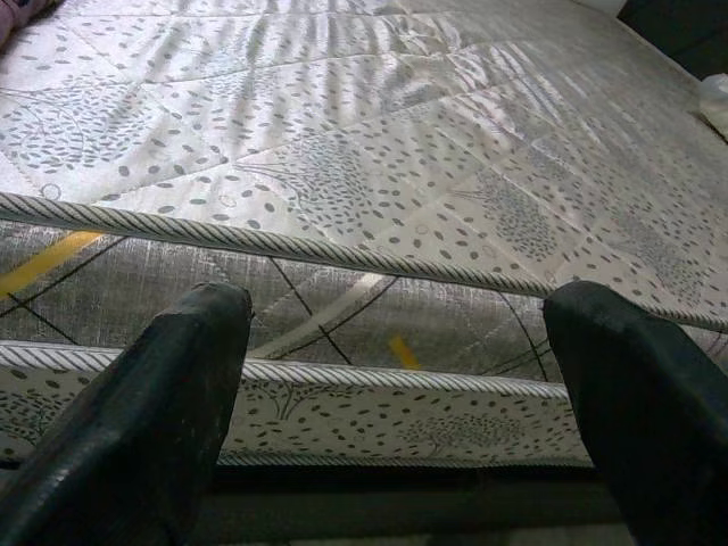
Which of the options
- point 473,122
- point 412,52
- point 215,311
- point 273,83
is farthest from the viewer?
point 412,52

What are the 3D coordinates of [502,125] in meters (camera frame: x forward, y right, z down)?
(0.483, 0.143, -0.147)

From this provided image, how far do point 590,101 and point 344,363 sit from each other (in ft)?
1.97

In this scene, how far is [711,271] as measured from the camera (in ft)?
1.37

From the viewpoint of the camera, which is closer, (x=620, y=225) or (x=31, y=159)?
(x=31, y=159)

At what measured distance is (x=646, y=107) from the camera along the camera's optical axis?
30.95 inches

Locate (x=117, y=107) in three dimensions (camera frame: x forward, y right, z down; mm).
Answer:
(283, -153, -98)

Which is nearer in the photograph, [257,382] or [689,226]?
[257,382]

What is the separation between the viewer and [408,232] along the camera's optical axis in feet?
0.98

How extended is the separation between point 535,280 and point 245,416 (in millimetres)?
210

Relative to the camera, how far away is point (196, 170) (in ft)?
0.88

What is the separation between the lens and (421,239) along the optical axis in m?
0.30

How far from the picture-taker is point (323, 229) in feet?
0.89

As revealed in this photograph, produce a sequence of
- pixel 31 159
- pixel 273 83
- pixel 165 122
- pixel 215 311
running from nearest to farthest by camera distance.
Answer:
pixel 215 311, pixel 31 159, pixel 165 122, pixel 273 83

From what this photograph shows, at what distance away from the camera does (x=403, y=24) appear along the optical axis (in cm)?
61.9

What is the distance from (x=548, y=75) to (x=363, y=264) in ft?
1.92

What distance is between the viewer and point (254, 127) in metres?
0.32

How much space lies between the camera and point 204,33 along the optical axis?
398 millimetres

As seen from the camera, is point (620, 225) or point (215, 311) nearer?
point (215, 311)

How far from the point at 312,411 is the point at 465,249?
14.5cm

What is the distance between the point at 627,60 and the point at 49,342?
1.21 meters

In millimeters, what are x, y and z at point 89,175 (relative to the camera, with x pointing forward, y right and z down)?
(237, -142, -47)

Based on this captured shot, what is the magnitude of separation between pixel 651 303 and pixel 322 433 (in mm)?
258
